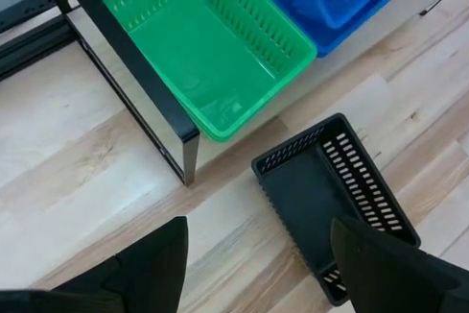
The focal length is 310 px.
[request] Are my fingertips within 10 centimeters of the green basket located at (x=224, y=48)?
[reply] nope
[request] Are my fingertips within 61 centimeters of the black basket located at (x=320, y=179)?
[reply] yep
